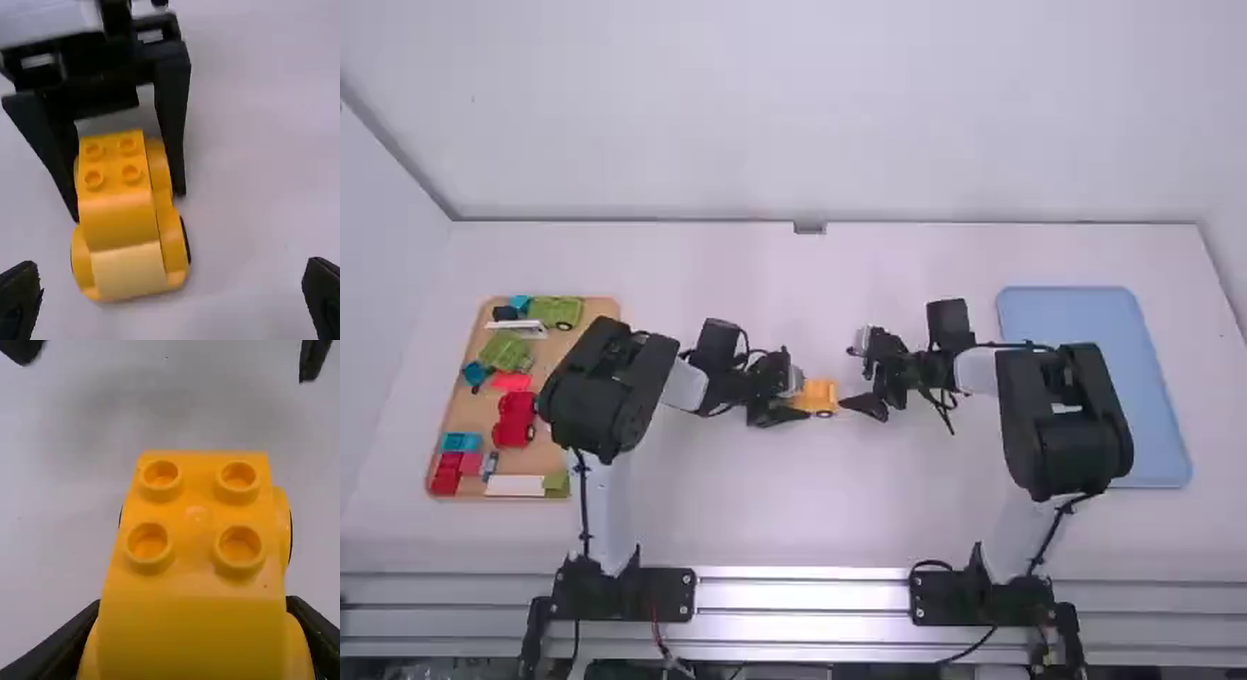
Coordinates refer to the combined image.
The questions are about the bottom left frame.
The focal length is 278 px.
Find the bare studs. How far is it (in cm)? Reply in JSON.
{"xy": [240, 547], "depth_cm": 7.0}
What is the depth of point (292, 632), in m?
0.07
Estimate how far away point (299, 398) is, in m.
0.18
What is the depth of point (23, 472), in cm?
14.4
